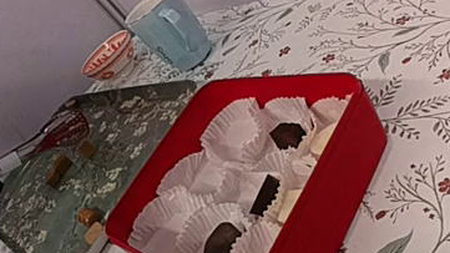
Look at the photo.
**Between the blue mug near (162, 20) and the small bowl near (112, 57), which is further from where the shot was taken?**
the small bowl

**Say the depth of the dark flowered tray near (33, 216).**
about 62.0 centimetres

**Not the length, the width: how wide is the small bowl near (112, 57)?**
about 9.5 centimetres

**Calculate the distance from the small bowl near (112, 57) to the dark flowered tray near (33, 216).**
about 30.4 centimetres

